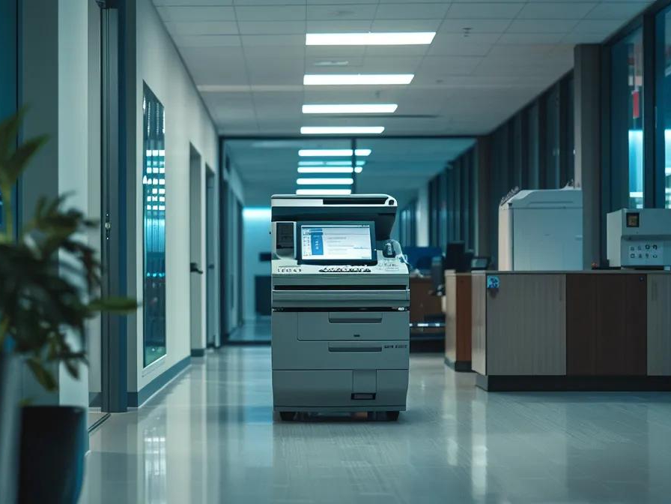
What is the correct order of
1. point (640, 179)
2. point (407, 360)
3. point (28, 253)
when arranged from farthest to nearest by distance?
point (640, 179) > point (407, 360) > point (28, 253)

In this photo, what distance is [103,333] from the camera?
6356mm

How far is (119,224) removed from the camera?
6383 millimetres

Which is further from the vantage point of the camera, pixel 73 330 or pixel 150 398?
pixel 150 398

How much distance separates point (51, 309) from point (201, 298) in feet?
32.8

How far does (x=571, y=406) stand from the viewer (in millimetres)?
6796

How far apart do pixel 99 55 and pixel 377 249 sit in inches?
78.2

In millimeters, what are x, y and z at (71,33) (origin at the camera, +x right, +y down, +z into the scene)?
(-1162, -961, 4875)

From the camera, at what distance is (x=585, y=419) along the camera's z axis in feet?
20.0

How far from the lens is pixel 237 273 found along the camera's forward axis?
19.6m

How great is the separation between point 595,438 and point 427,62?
17.4 feet

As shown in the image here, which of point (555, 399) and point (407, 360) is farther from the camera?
point (555, 399)

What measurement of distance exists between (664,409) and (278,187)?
1384 cm

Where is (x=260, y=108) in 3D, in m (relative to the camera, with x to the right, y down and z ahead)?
(-0.85, -1.62, 12.51)

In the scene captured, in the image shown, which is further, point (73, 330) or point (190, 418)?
point (190, 418)

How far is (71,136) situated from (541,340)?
397 cm

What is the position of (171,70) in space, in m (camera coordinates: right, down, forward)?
(-1.31, -1.46, 8.87)

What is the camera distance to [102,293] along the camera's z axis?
6.13m

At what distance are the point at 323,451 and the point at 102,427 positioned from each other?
144cm

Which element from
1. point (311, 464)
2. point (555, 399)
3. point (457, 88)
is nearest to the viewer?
point (311, 464)

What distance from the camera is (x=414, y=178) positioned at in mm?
18308

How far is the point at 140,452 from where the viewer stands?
15.9 ft

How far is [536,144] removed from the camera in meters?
12.1
